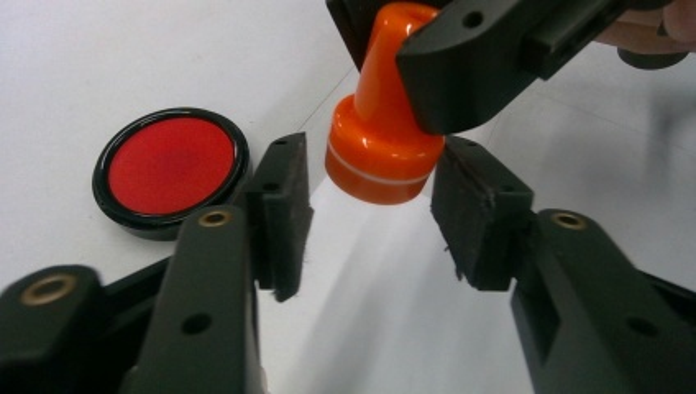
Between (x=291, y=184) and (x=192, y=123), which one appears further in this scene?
(x=192, y=123)

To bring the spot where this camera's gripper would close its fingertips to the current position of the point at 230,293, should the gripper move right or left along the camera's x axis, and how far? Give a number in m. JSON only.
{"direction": "left", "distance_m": 0.020}

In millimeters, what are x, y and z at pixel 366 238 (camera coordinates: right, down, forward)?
(8, 19, 161)

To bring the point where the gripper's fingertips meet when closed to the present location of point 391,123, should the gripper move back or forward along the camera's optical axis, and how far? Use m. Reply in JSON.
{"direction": "back", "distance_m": 0.035}

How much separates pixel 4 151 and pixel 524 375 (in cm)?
26.0

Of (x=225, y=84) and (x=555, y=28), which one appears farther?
(x=225, y=84)

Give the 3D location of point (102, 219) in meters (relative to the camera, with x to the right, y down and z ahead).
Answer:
(-0.112, 0.010, 0.161)

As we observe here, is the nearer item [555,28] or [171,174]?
[555,28]

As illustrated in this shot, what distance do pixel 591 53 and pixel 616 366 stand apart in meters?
0.271

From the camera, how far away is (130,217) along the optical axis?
0.485ft

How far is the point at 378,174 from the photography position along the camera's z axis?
7.7 centimetres

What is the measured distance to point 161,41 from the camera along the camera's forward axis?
23.0cm

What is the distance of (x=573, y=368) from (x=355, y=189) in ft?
0.167

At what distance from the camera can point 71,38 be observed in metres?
0.228

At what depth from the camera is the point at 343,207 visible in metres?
0.170

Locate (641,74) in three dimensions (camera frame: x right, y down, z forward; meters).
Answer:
(0.192, -0.080, 0.232)

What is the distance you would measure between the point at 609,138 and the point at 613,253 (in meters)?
0.182

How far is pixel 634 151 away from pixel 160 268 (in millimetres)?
236

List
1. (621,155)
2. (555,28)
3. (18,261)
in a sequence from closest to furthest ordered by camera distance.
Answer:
(555,28) → (18,261) → (621,155)

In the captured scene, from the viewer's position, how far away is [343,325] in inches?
5.55

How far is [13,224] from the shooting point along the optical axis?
158mm

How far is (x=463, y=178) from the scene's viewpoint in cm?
7.9

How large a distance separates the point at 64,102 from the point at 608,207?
0.294 meters

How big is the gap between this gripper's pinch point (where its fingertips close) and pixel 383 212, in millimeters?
63

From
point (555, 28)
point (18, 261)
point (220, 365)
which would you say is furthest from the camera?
point (18, 261)

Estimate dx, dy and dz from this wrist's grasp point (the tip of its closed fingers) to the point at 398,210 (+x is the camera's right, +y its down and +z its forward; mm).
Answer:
(19, 11, 62)

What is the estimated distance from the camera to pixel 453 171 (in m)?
0.082
